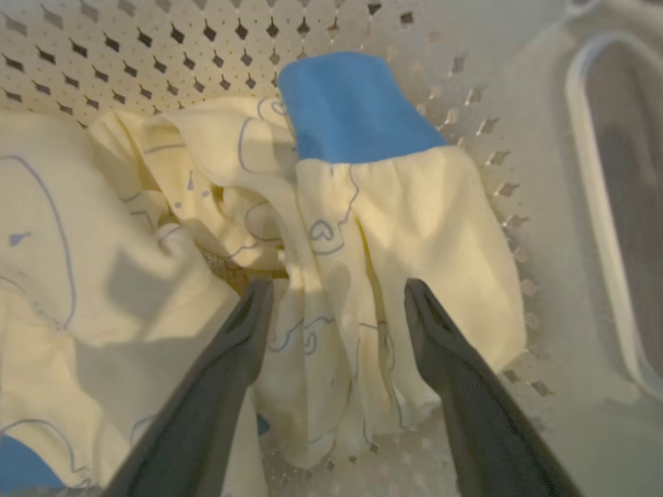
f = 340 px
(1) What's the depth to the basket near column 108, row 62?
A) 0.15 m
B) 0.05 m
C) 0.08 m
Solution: A
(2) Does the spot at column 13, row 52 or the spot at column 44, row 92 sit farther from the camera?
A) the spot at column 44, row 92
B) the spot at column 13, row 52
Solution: A
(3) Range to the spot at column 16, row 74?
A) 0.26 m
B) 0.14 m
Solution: B
